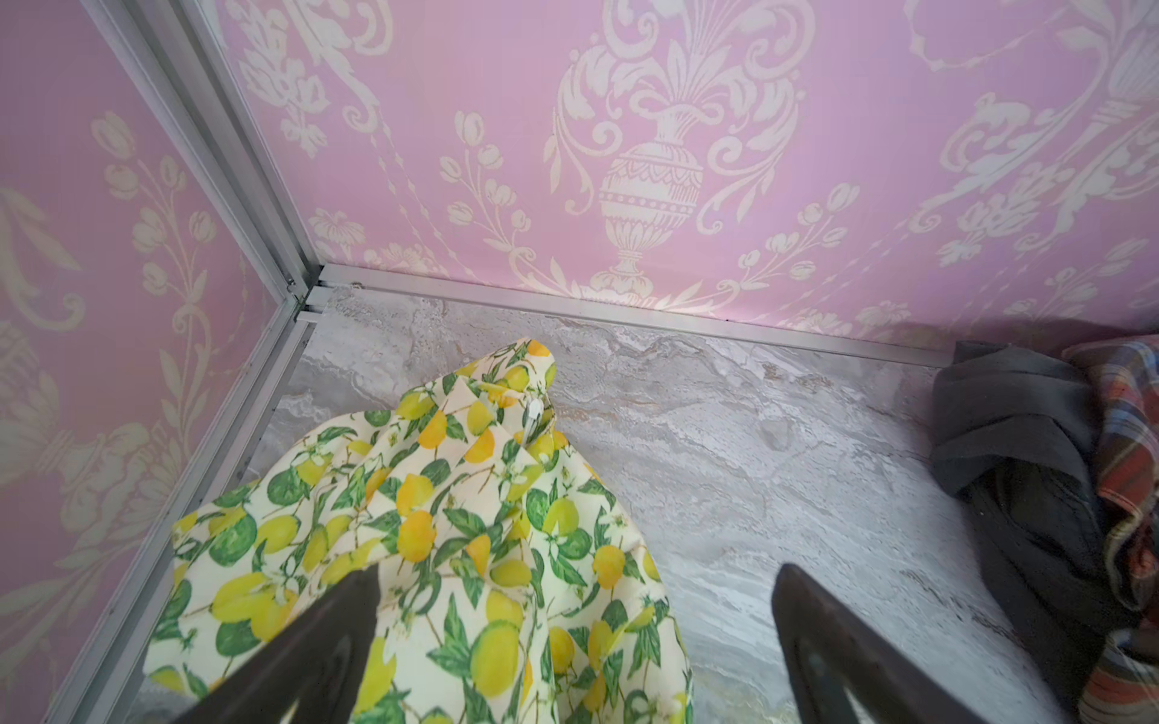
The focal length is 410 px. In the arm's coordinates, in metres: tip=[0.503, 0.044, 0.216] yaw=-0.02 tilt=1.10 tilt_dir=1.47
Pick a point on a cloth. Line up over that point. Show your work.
Cloth: pixel (448, 489)
Where the gripper would land: (532, 631)
Gap right in the image: about -0.049 m
Gap up in the image: about 0.063 m
Image right, in the arm's axes = (cos(yaw), sin(yaw)) = (cos(-0.02), sin(-0.02)) = (1.000, -0.020)
Image up, in the arm's axes = (-sin(yaw), cos(yaw)) = (0.020, 1.000)
Move = gap right * image right + gap up * image up = -0.049 * (1.000, -0.020) + 0.063 * (0.020, 1.000) = (-0.048, 0.064) m
Target = tip + move = (0.503, 0.044) + (-0.048, 0.064) = (0.455, 0.108) m
Length of the move = sqrt((-0.048)^2 + 0.064^2) = 0.080 m
Already lined up (within 0.02 m)? 0.080 >= 0.02, so no
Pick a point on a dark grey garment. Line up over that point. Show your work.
Dark grey garment: pixel (1016, 403)
Where the gripper would land: (532, 631)
Gap right in the image: about 0.345 m
Gap up in the image: about 0.131 m
Image right, in the arm's axes = (cos(yaw), sin(yaw)) = (cos(-0.02), sin(-0.02)) = (1.000, -0.020)
Image up, in the arm's axes = (-sin(yaw), cos(yaw)) = (0.020, 1.000)
Move = gap right * image right + gap up * image up = 0.345 * (1.000, -0.020) + 0.131 * (0.020, 1.000) = (0.348, 0.124) m
Target = tip + move = (0.503, 0.044) + (0.348, 0.124) = (0.851, 0.168) m
Length of the move = sqrt(0.348^2 + 0.124^2) = 0.369 m
Already lined up (within 0.02 m)? 0.369 >= 0.02, so no
